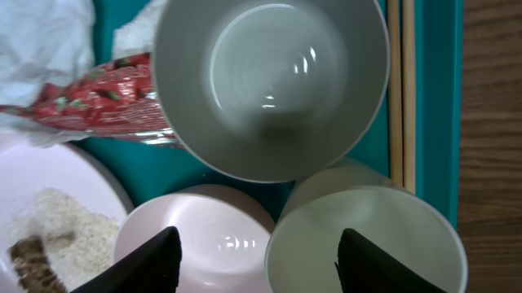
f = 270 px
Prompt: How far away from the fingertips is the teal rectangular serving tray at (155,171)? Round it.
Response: 14 centimeters

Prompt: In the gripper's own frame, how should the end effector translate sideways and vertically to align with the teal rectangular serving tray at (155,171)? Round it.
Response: left 8 centimeters, then down 3 centimeters

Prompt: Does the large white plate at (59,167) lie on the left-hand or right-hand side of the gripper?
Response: left

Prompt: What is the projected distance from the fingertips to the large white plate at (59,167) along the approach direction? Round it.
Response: 12 centimeters

